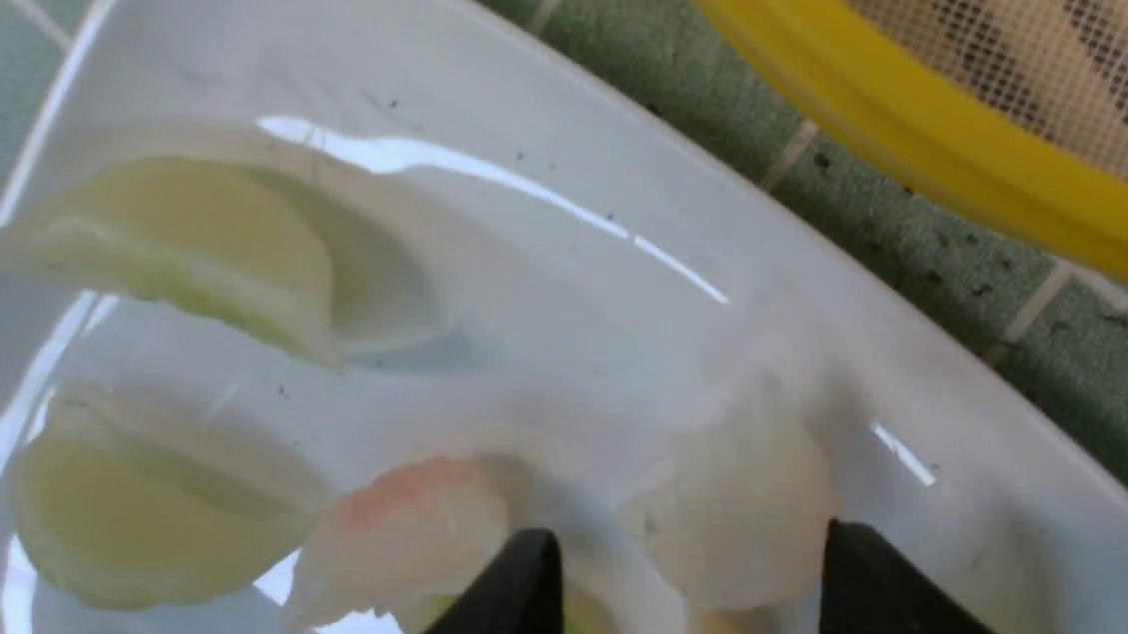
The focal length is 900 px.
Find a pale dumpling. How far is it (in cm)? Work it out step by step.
Pixel: (738, 523)
Edges: (667, 579), (825, 452)
Size in pixels = √((825 − 667)² + (579 − 452)²) = 203 px
Real size ≈ 3.7 cm
Depth = focal length × real size / size in pixels = 900 × 3.7 / 203 = 16.4 cm
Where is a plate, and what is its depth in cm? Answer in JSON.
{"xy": [599, 314], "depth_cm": 16.0}
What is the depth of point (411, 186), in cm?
16.4
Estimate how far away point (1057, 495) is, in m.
0.139
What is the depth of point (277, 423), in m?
0.174
